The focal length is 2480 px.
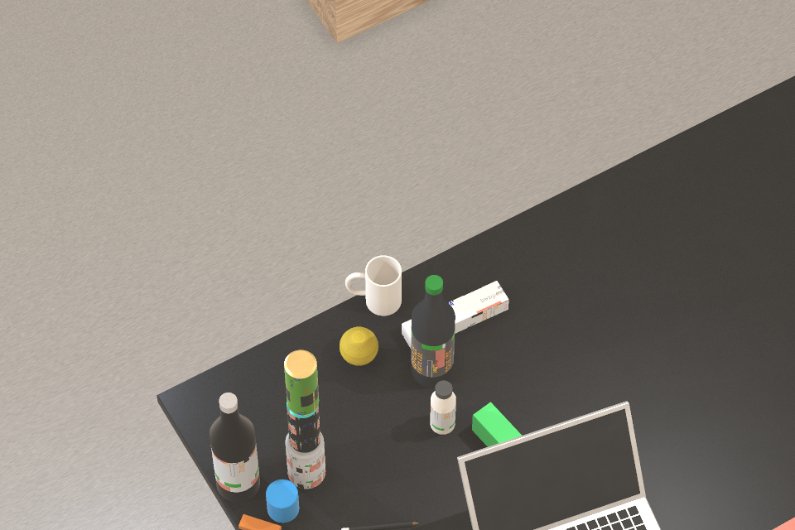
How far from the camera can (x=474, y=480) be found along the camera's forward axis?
4.186m

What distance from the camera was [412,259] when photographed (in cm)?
549.5

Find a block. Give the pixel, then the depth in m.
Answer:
(257, 524), 4.271 m

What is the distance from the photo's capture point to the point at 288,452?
4229 mm

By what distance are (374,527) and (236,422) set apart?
33.9 cm

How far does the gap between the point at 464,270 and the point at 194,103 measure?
1.360 metres

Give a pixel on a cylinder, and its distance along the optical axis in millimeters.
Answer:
(282, 500), 4243 millimeters

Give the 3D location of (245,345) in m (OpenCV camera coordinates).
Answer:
(-0.329, 0.175, 5.381)

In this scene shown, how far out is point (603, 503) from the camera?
4.278 m

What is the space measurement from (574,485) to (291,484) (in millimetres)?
485

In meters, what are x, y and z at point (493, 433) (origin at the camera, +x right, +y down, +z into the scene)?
(0.166, 0.293, 4.312)

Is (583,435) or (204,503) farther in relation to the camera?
(204,503)

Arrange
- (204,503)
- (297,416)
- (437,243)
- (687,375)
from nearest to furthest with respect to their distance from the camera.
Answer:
(297,416) < (687,375) < (204,503) < (437,243)

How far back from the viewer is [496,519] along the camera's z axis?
4228 millimetres

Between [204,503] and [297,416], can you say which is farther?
[204,503]

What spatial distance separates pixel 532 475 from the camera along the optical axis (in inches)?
165.96

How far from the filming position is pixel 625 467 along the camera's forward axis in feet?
13.990

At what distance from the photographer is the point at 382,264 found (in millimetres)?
4470

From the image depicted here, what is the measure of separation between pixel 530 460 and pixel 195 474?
1.211 m
